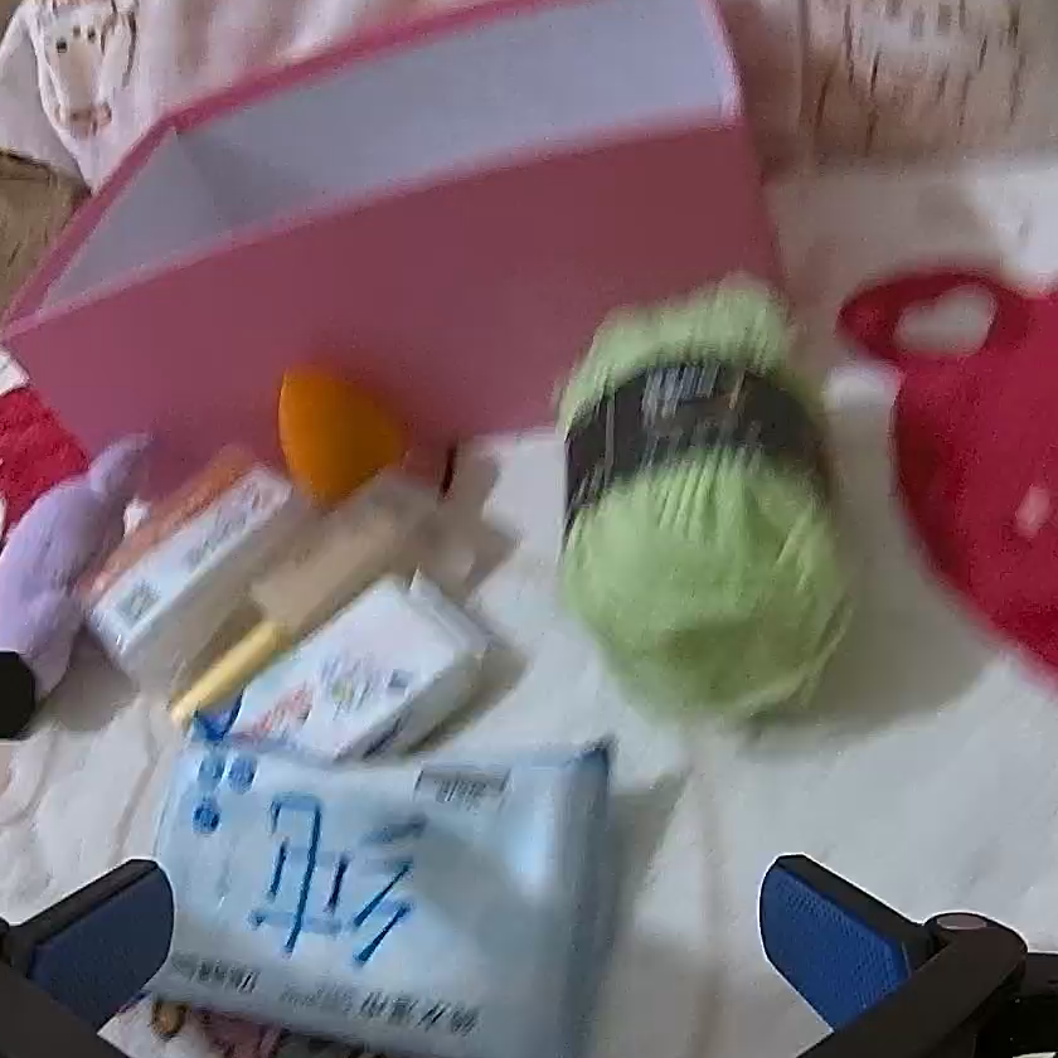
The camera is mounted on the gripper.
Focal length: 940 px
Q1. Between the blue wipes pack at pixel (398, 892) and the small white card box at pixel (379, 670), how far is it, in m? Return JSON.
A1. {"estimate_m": 0.073}

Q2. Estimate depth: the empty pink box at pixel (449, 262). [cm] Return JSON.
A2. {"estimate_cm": 26.7}

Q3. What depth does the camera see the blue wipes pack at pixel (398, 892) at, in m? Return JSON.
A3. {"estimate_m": 0.211}

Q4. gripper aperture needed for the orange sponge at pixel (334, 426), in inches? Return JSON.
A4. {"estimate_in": 1.4}

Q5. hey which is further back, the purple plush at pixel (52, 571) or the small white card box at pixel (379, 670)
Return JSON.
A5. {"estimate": "purple plush"}

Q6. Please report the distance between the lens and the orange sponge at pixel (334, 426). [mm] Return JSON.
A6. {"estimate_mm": 304}

